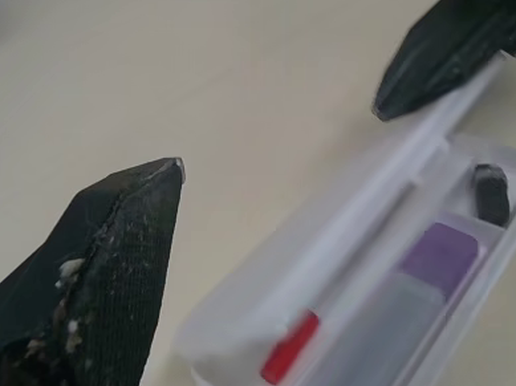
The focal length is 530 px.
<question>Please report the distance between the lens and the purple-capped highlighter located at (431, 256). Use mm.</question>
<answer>259 millimetres</answer>
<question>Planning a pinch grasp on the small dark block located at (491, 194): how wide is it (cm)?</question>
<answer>1.7 centimetres</answer>
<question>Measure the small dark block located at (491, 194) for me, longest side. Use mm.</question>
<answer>31 millimetres</answer>
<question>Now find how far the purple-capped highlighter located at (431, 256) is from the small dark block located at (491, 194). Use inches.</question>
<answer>1.8 inches</answer>
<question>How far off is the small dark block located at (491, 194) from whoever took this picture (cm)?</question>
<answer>27.3 centimetres</answer>
